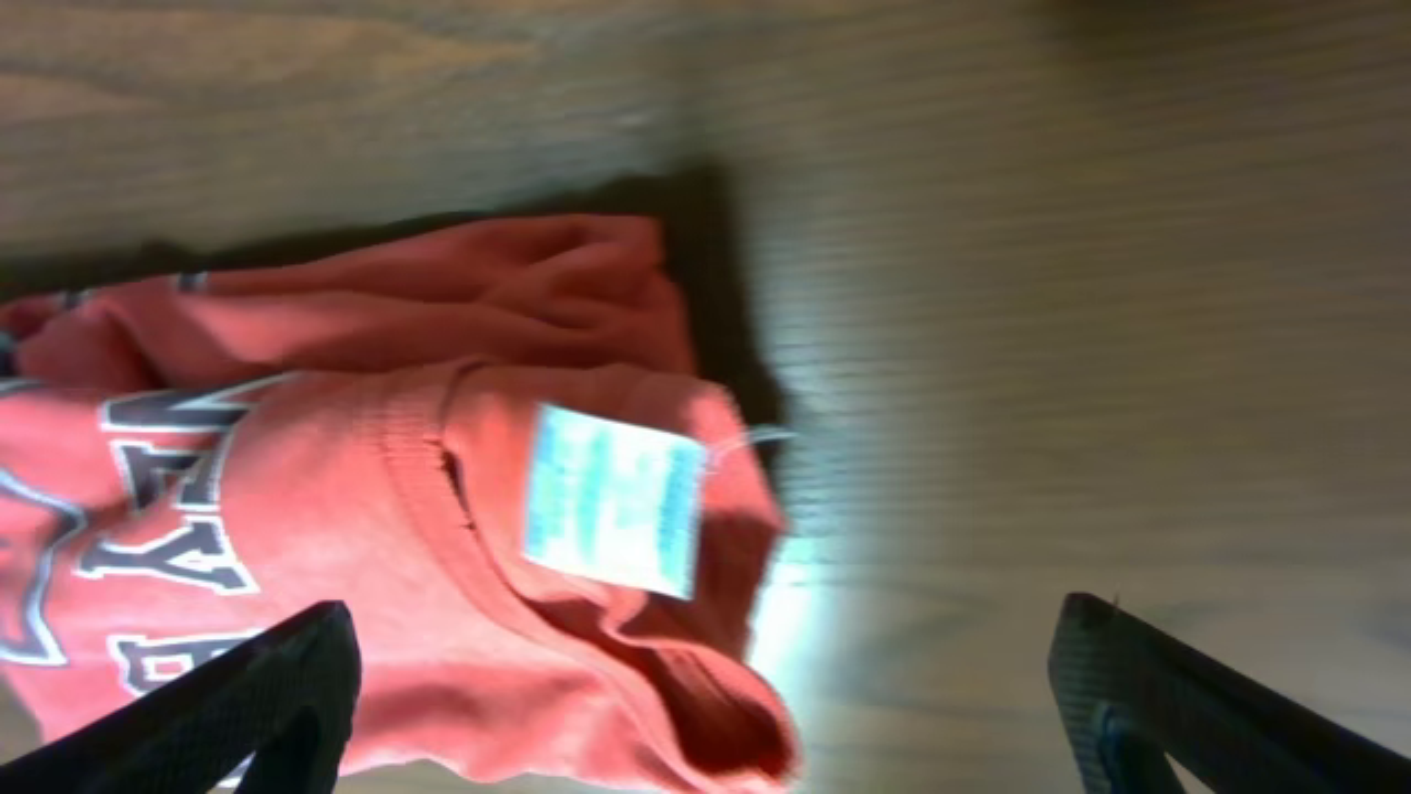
For the white label, the width is 3.4 cm.
The white label sits 14.1 cm from the camera.
